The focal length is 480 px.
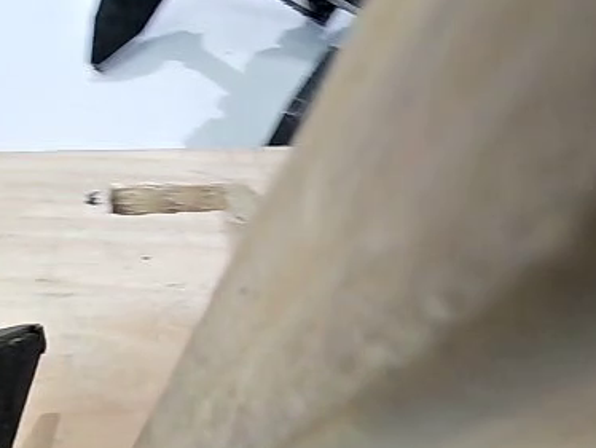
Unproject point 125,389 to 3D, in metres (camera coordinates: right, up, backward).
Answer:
(-0.038, -0.036, -0.099)

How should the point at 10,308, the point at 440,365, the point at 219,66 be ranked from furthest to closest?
the point at 219,66
the point at 10,308
the point at 440,365

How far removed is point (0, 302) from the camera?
10.7cm

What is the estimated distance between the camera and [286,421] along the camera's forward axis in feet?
0.203

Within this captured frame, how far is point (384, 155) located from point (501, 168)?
0.021 meters

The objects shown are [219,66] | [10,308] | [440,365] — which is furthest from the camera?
[219,66]

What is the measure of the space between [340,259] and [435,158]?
0.018m

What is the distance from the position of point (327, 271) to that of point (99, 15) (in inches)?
8.08

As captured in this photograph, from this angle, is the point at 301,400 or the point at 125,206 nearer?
the point at 301,400

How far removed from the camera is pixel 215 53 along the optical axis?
257mm

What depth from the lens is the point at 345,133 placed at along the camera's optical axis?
0.071 metres

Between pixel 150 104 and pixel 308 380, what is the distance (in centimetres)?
19.3

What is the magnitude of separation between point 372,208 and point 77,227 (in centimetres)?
9.1

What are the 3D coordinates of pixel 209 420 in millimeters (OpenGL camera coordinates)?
(-13, -29, -66)

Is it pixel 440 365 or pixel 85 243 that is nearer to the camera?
pixel 440 365

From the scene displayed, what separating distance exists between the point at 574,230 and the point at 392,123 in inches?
1.27

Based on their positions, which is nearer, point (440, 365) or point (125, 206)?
point (440, 365)

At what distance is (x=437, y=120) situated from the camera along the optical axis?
7.7 cm

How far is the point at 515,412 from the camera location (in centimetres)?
6.7

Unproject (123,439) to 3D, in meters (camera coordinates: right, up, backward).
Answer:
(-0.037, -0.045, -0.093)

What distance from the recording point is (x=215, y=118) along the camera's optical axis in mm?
231

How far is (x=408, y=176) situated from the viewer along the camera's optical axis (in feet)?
0.213

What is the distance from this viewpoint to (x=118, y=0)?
223mm
